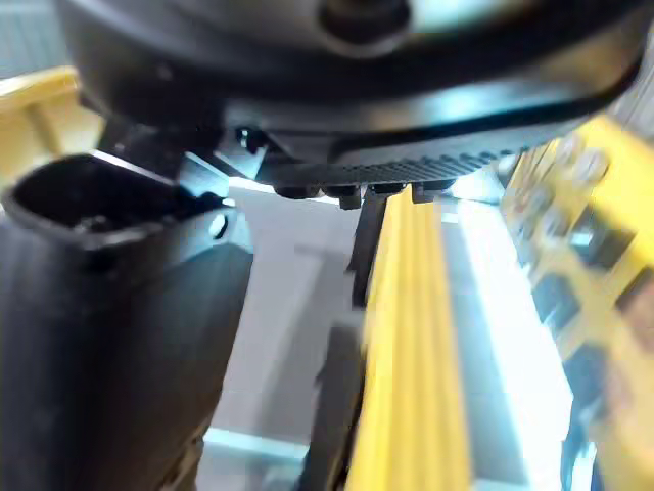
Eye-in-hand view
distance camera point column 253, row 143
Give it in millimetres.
Estimated at 67mm.
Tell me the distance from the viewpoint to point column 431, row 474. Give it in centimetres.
Depth: 13.3cm.
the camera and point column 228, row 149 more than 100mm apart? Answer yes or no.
no
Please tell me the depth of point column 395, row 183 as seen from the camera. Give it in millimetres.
It's roughly 92mm from the lens.
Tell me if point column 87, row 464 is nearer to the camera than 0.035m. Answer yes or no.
no
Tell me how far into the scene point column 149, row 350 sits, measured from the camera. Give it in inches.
Approximately 2.4in.
